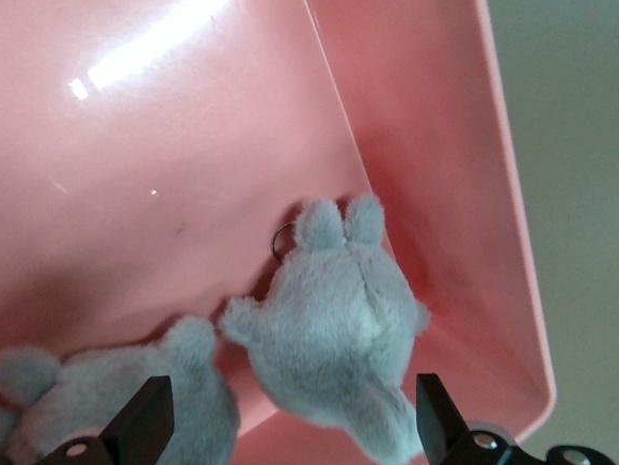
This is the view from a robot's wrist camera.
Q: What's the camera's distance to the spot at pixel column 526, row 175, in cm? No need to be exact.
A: 29 cm
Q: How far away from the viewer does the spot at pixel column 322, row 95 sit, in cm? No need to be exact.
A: 22 cm
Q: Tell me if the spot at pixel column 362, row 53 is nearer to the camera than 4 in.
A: Nope
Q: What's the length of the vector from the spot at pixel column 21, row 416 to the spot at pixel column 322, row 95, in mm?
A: 199 mm
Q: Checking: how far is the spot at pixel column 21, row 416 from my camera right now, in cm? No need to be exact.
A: 17 cm
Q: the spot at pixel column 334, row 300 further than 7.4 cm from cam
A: Yep
